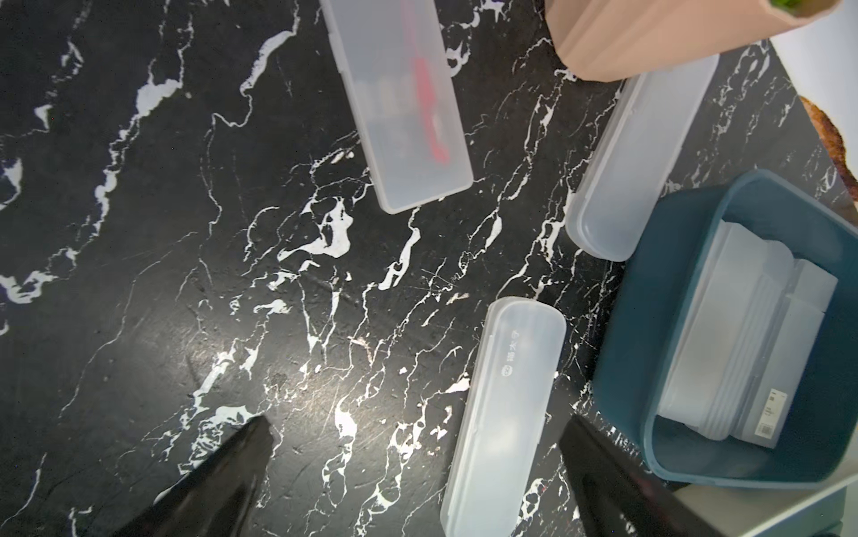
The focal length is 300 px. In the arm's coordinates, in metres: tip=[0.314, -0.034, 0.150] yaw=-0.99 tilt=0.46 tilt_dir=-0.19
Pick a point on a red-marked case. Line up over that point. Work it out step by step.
Red-marked case: pixel (399, 107)
Going straight down, the gripper lands at: (359, 308)
Gap right in the image ≈ 0.027 m
Gap up in the image ≈ 0.128 m
Image right, in the arm's axes = (cos(yaw), sin(yaw)) = (cos(-0.99), sin(-0.99)) = (0.549, -0.836)
Image up, in the arm's axes = (-sin(yaw), cos(yaw)) = (0.836, 0.549)
Move = gap right * image right + gap up * image up = 0.027 * (0.549, -0.836) + 0.128 * (0.836, 0.549) = (0.122, 0.048) m
New position = tip + move = (0.314, -0.034) + (0.122, 0.048) = (0.436, 0.014) m
Length of the move = sqrt(0.122^2 + 0.048^2) = 0.131 m
Lined up before moving (within 0.02 m)? 0.131 >= 0.02, so no
